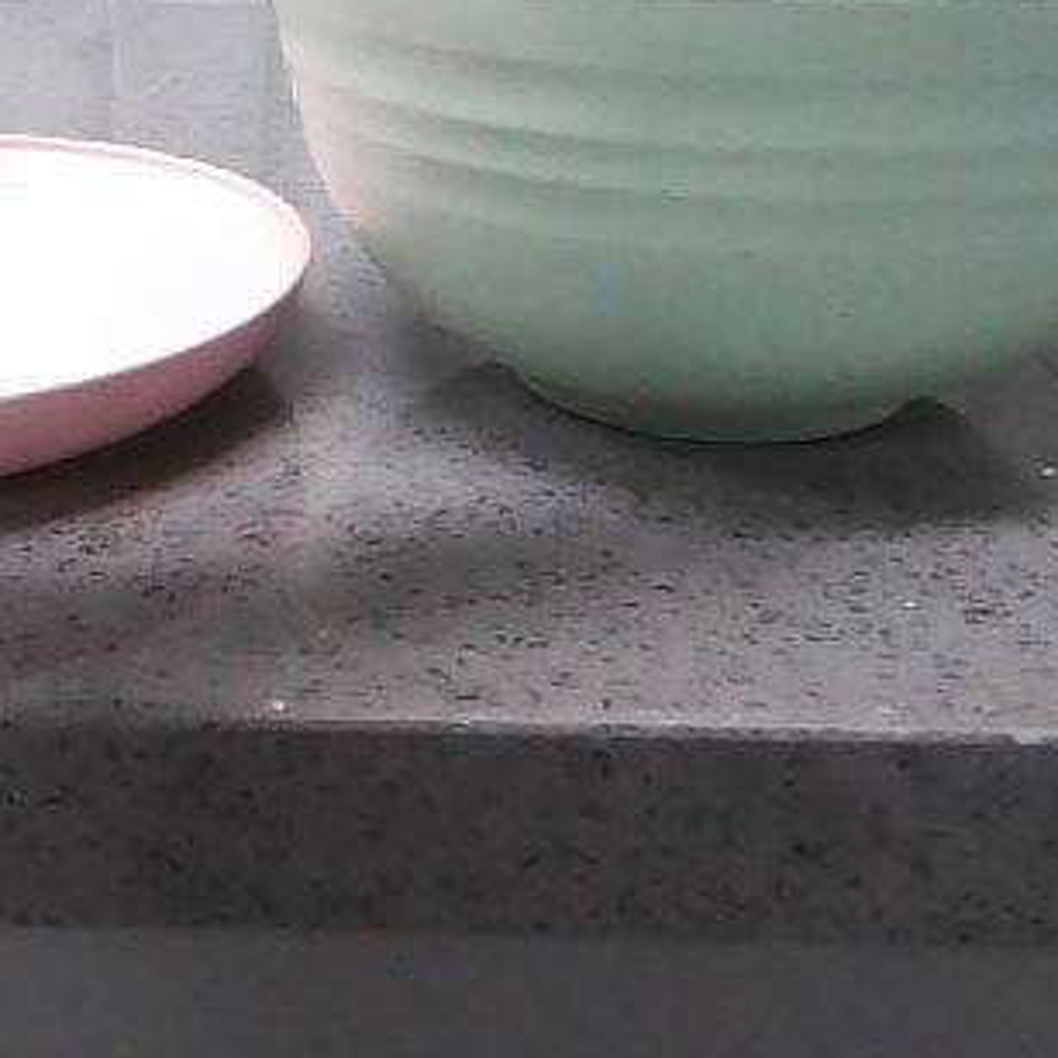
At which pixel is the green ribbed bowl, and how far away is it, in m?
(690, 149), 0.267 m
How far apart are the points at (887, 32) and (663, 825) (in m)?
0.124
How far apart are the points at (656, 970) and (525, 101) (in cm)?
14.9
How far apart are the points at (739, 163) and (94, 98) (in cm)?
63.5
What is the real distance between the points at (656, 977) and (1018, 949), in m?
0.062
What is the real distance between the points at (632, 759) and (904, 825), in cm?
4.3
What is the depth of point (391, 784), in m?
0.255
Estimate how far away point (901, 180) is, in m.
0.268
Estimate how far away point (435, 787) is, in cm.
25.5
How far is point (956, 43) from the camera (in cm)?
25.5
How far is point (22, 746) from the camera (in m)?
0.253
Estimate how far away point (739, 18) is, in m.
0.255
